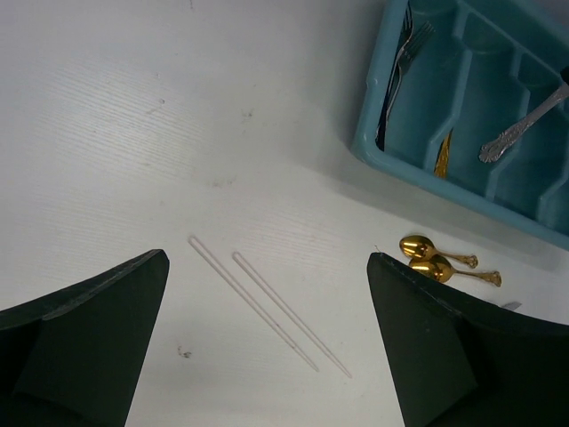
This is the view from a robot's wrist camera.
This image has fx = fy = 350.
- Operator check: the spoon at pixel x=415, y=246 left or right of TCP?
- From what I can see, right.
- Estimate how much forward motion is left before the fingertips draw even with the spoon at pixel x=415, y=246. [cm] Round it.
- Estimated 20 cm.
